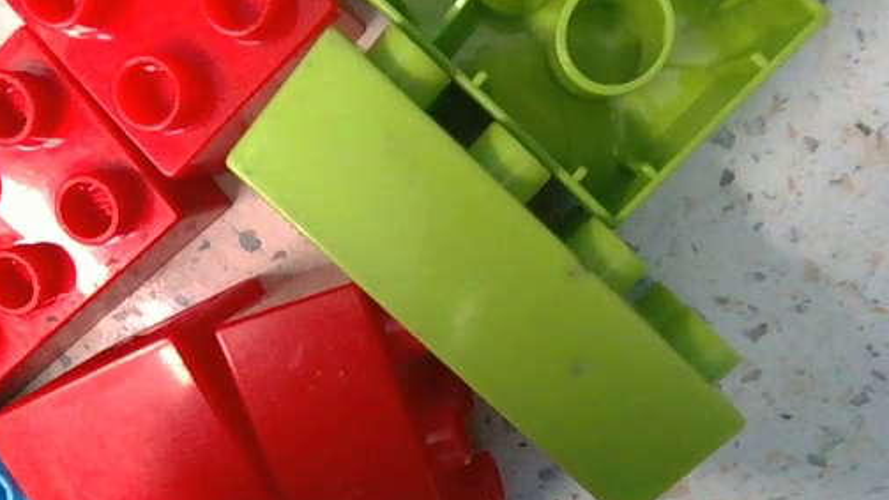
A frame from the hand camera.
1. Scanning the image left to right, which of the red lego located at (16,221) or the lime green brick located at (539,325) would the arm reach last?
the lime green brick
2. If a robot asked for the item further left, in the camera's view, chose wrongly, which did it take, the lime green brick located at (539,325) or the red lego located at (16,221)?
the lime green brick
